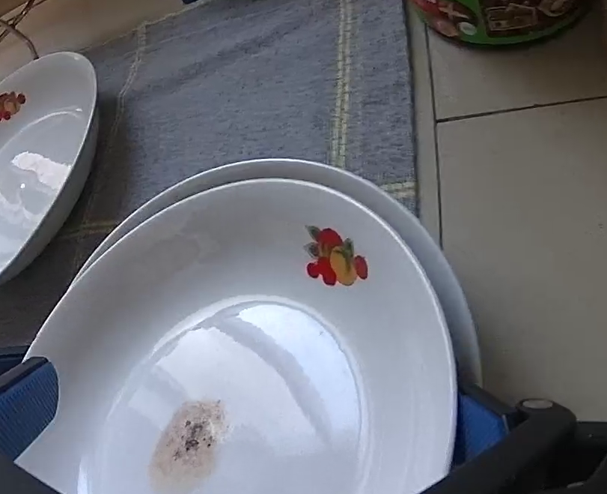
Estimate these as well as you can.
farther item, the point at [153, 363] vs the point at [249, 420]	the point at [153, 363]
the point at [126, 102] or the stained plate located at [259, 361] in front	the stained plate located at [259, 361]
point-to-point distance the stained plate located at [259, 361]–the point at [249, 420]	0.018 m
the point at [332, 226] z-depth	0.153 m
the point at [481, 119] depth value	0.204 m
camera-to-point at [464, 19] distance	0.205 m
